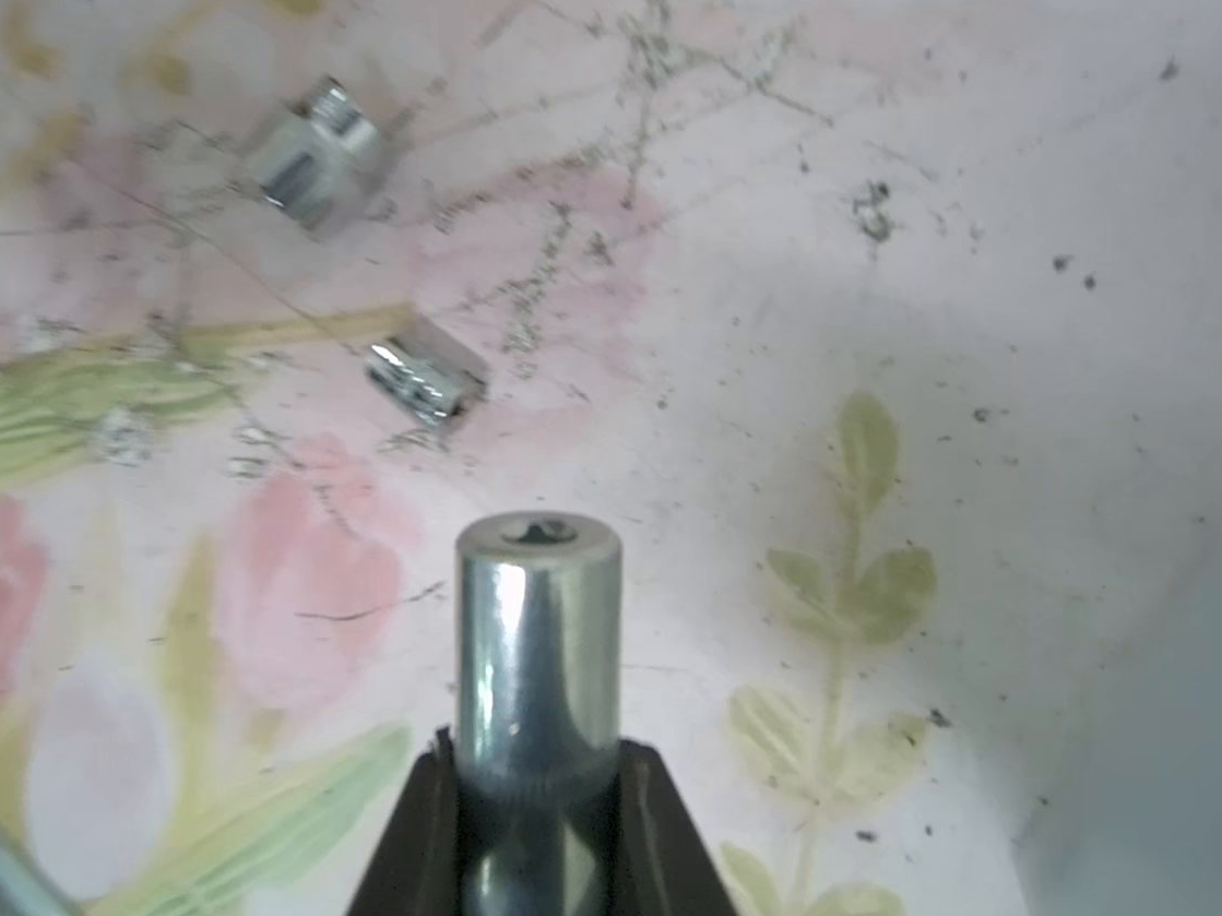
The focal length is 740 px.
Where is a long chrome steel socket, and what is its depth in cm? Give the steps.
Position in the image: (534, 736)
Opposite edges: (454, 748), (618, 750)
Span in the image = √((618 − 454)² + (750 − 748)²) = 164 px
Real span ≈ 1.8 cm
Distance = focal length × real span ÷ span in the image = 740 × 1.8 ÷ 164 = 8.1 cm
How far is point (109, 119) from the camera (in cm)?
25.2
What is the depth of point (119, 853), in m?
0.222
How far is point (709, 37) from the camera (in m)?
0.188
